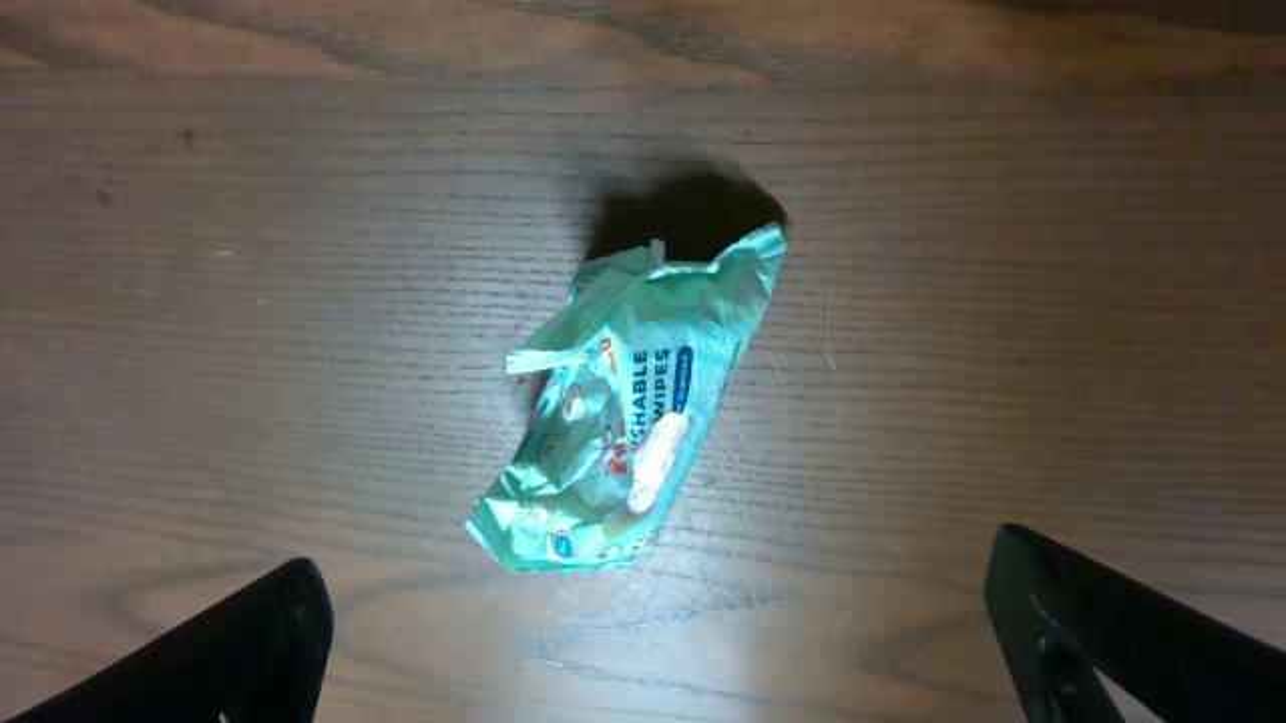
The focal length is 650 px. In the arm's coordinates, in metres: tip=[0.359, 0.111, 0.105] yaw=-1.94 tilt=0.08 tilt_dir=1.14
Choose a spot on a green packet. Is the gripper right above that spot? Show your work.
Green packet: at (639, 344)
Spot straight below the gripper: (661, 384)
Error right in the picture ≈ -0.005 m
Error up in the picture ≈ 0.010 m
Picture right, in the arm's axes = (cos(yaw), sin(yaw)) = (cos(-1.94), sin(-1.94)) = (-0.361, -0.933)
Picture up, in the arm's axes = (-sin(yaw), cos(yaw)) = (0.933, -0.361)
Move = error right × picture right + error up × picture up = -0.005 × (-0.361, -0.933) + 0.010 × (0.933, -0.361) = (0.011, 0.001) m
Goal = tip + move = (0.359, 0.111) + (0.011, 0.001) = (0.370, 0.112) m
Distance to move = √(0.011² + 0.001²) = 0.011 m
Lined up (within 0.02 m)? 0.011 < 0.02, so yes
